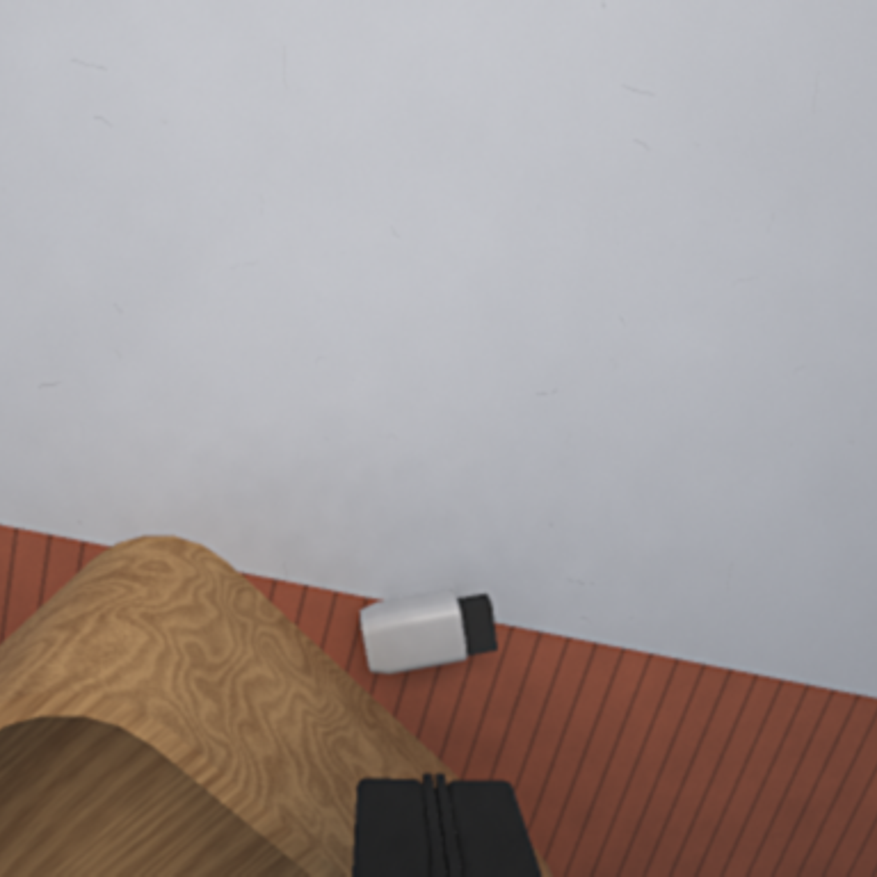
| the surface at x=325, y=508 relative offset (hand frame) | left 27 mm, up 32 mm, forward 106 mm |
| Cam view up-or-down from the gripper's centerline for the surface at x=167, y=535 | up |
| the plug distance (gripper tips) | 99 mm |
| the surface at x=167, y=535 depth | 217 mm |
